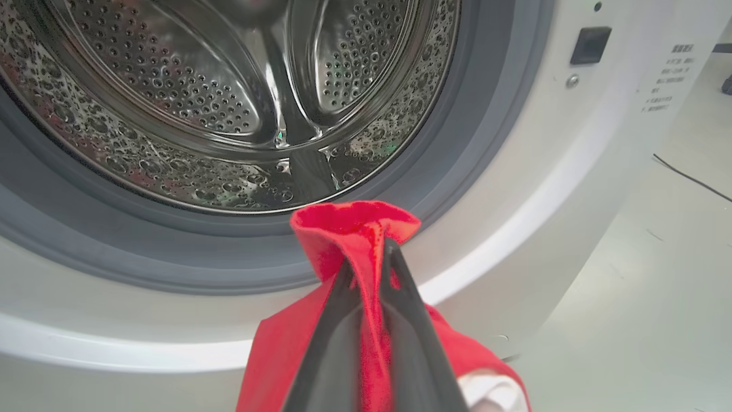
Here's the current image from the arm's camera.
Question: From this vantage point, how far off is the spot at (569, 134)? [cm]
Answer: 20.5 cm

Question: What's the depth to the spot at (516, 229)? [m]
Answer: 0.266 m

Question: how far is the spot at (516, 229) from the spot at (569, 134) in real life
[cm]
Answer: 8.9 cm

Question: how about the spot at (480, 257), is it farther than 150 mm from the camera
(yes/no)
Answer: yes

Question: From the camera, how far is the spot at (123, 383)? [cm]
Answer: 23.9 cm

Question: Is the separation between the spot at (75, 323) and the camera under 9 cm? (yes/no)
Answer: no

